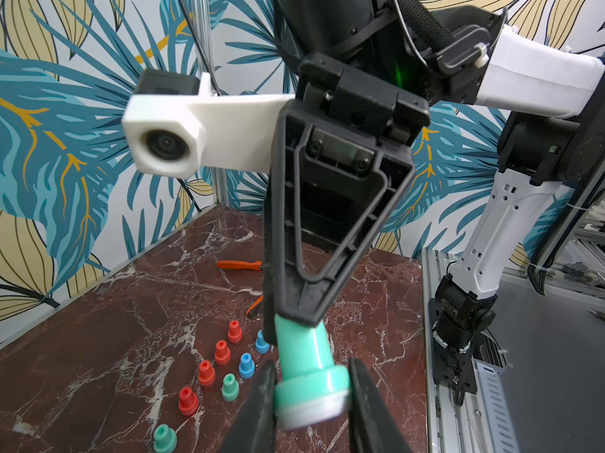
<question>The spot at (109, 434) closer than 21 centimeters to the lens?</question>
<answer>Nope.</answer>
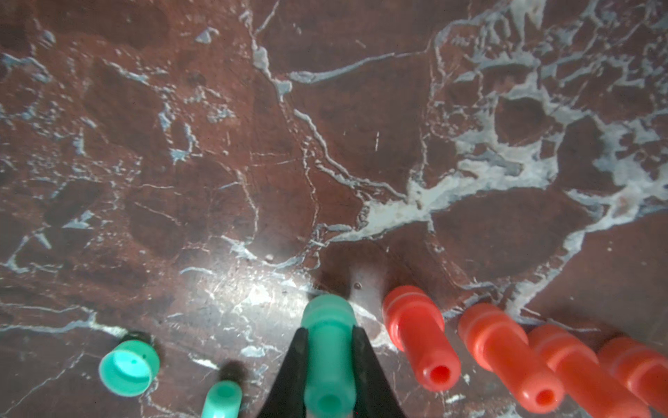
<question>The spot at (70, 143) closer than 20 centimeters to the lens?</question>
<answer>Yep.</answer>
